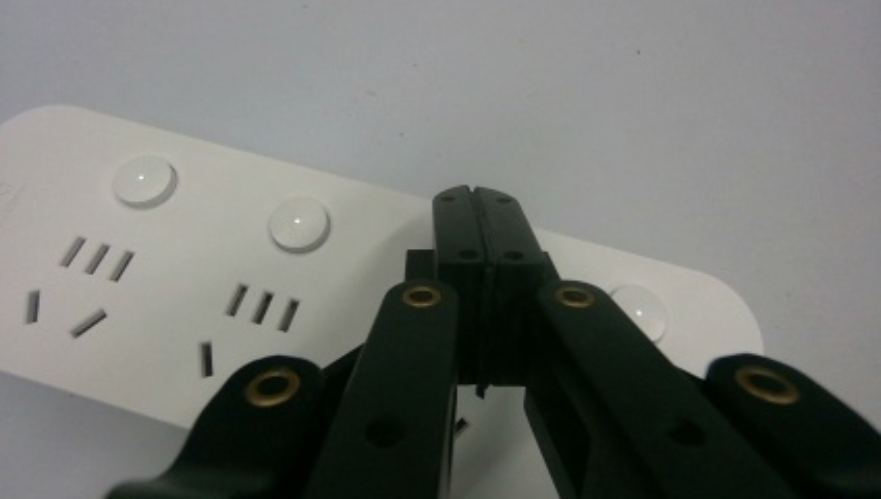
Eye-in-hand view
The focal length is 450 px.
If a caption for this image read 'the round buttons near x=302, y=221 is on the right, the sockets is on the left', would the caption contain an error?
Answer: No
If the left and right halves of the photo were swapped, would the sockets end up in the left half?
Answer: No
